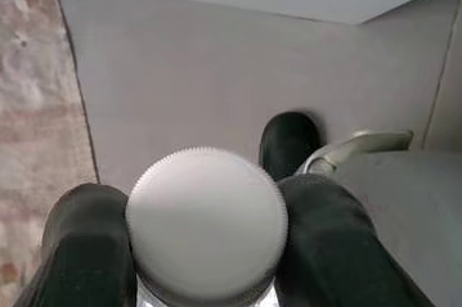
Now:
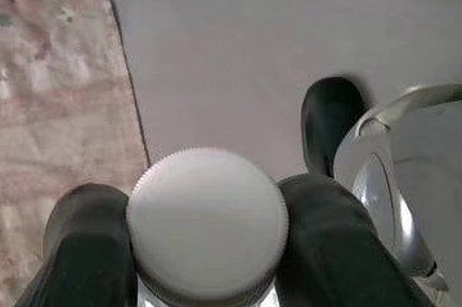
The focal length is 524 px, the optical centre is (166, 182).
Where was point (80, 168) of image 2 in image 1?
[31, 194]
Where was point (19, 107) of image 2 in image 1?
out of view
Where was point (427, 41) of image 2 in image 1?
[374, 81]
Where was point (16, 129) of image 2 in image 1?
out of view
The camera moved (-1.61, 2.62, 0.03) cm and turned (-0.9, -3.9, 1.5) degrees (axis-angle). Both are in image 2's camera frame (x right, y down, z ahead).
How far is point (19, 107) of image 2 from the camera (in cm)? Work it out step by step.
In image 1: out of view, so can't triangulate
Depth by eye ≈ 67.7 cm
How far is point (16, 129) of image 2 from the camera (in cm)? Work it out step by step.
In image 1: out of view, so can't triangulate
Depth by eye ≈ 68.3 cm
